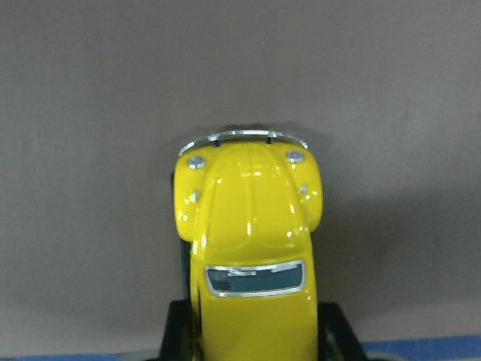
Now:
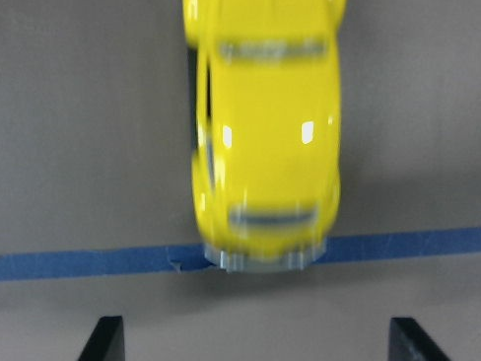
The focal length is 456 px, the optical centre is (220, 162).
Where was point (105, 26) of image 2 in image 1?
[123, 147]
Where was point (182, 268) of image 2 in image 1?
out of view
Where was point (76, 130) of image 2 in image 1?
[91, 242]
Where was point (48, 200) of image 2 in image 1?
[62, 307]
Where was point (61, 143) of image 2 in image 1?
[77, 254]
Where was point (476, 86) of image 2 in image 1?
[472, 204]
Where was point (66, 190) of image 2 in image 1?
[80, 298]
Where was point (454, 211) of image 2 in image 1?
[451, 320]
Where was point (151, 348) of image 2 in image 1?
out of view
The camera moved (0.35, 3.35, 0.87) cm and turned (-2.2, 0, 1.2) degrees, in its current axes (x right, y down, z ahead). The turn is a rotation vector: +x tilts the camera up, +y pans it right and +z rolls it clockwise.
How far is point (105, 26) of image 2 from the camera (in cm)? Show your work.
In image 1: (123, 147)
Lens distortion: small
Corrected for the turn = (123, 147) rotated by (2.2, 0, -1.2) degrees = (122, 131)
Shift in y = 131 - 26 = 105 px
Pixels from centre = 131 - 162 = -31 px
Depth = (focal length × move down - pixels from centre × move ahead) / shift = (456 × 3.35 - (-31) × 0.87) / 105 = (1527.6 - (-26.97)) / 105 = 1554.57 / 105 = 14.8 cm
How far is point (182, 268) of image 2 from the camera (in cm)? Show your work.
In image 1: out of view, so can't triangulate
Depth by eye ≈ 16.3 cm
